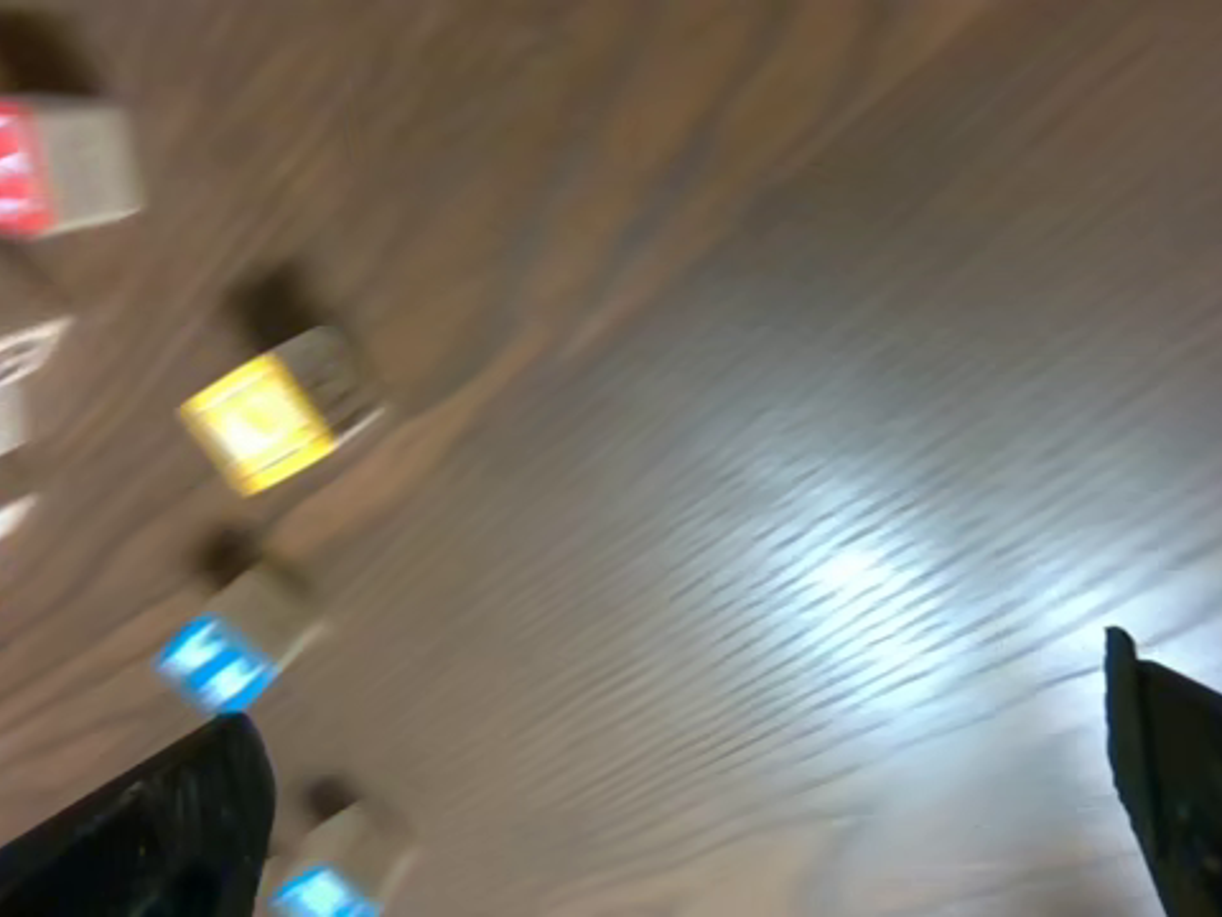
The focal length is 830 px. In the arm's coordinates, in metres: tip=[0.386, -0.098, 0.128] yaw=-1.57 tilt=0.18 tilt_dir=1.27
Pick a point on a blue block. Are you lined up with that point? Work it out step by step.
Blue block: at (215, 666)
Where the gripper would land: (754, 399)
Error right in the picture ≈ -0.164 m
Error up in the picture ≈ -0.092 m
Picture right, in the arm's axes = (cos(yaw), sin(yaw)) = (cos(-1.57), sin(-1.57)) = (0.001, -1.000)
Picture up, in the arm's axes = (-sin(yaw), cos(yaw)) = (1.000, 0.001)
Move = error right * picture right + error up * picture up = -0.164 * (0.001, -1.000) + (-0.092) * (1.000, 0.001) = (-0.092, 0.164) m
Target = tip + move = (0.386, -0.098) + (-0.092, 0.164) = (0.294, 0.066) m
Length of the move = sqrt((-0.092)^2 + 0.164^2) = 0.188 m
Lined up (within 0.02 m)? 0.188 >= 0.02, so no
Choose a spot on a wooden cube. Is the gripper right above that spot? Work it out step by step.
Wooden cube: at (26, 154)
Where the gripper would land: (754, 399)
Error right in the picture ≈ -0.177 m
Error up in the picture ≈ 0.061 m
Picture right, in the arm's axes = (cos(yaw), sin(yaw)) = (cos(-1.57), sin(-1.57)) = (0.001, -1.000)
Picture up, in the arm's axes = (-sin(yaw), cos(yaw)) = (1.000, 0.001)
Move = error right * picture right + error up * picture up = -0.177 * (0.001, -1.000) + 0.061 * (1.000, 0.001) = (0.061, 0.177) m
Target = tip + move = (0.386, -0.098) + (0.061, 0.177) = (0.447, 0.079) m
Length of the move = sqrt(0.061^2 + 0.177^2) = 0.187 m
Lined up (within 0.02 m)? 0.187 >= 0.02, so no
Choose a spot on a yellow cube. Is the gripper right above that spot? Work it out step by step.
Yellow cube: at (253, 421)
Where the gripper would land: (754, 399)
Error right in the picture ≈ -0.130 m
Error up in the picture ≈ -0.006 m
Picture right, in the arm's axes = (cos(yaw), sin(yaw)) = (cos(-1.57), sin(-1.57)) = (0.001, -1.000)
Picture up, in the arm's axes = (-sin(yaw), cos(yaw)) = (1.000, 0.001)
Move = error right * picture right + error up * picture up = -0.130 * (0.001, -1.000) + (-0.006) * (1.000, 0.001) = (-0.006, 0.130) m
Target = tip + move = (0.386, -0.098) + (-0.006, 0.130) = (0.380, 0.032) m
Length of the move = sqrt((-0.006)^2 + 0.130^2) = 0.130 m
Lined up (within 0.02 m)? 0.130 >= 0.02, so no
